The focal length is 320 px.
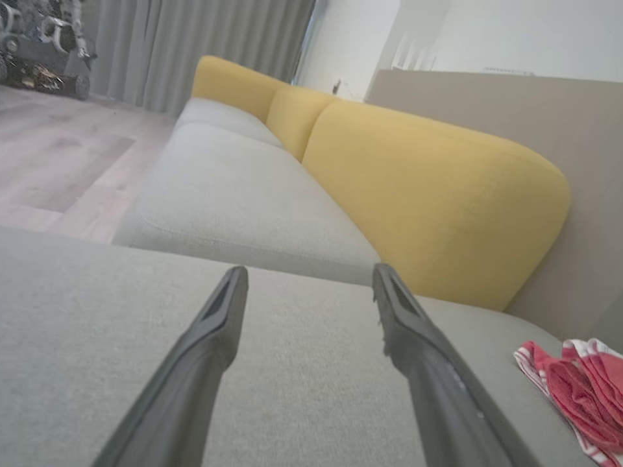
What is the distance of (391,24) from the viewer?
170.9 centimetres

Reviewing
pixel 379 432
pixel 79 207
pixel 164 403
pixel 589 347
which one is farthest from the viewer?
pixel 79 207

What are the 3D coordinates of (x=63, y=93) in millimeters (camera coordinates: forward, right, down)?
(2507, -1991, -1134)

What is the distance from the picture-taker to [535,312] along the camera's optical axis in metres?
0.756

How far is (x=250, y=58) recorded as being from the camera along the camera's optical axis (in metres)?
3.318

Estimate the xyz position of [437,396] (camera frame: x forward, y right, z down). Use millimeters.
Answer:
(62, 25, 33)

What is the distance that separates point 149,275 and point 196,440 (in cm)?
32.9

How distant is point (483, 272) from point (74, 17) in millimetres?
3391

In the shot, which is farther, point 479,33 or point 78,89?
point 78,89

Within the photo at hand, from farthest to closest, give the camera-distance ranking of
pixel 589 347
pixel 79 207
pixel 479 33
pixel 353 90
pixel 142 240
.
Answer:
1. pixel 353 90
2. pixel 479 33
3. pixel 79 207
4. pixel 142 240
5. pixel 589 347

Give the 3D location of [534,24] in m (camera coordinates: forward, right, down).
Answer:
(1.239, 0.872, -0.821)

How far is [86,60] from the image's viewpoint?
2.582 meters

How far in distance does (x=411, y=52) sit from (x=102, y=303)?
6.459ft

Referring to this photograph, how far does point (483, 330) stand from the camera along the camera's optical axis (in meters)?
0.502

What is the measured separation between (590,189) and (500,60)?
92.7 centimetres

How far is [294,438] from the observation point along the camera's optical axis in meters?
0.225

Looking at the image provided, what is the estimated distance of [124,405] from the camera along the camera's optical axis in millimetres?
207

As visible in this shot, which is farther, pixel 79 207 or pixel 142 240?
pixel 79 207

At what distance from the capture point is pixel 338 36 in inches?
96.15

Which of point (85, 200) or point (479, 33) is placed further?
point (479, 33)

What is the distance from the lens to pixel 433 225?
0.696 metres

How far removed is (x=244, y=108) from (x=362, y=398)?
2724 millimetres

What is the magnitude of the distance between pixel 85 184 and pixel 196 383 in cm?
156.1
